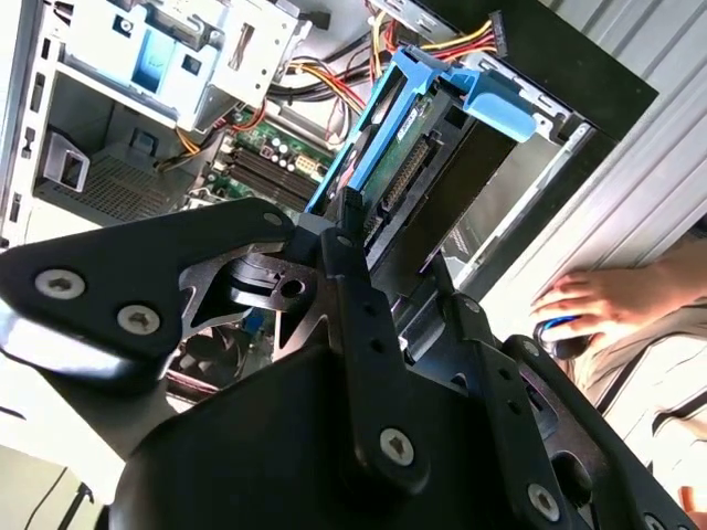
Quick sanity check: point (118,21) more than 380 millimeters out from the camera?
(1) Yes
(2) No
(2)
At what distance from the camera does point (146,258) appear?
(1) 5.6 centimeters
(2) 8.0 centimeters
(2)
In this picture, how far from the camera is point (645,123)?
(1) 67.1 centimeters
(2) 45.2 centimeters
(2)
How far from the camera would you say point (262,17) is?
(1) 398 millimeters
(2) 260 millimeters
(2)
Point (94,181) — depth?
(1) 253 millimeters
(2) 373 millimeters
(2)
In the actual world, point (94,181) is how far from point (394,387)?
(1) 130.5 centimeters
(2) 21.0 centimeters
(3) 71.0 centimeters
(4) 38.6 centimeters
(4)
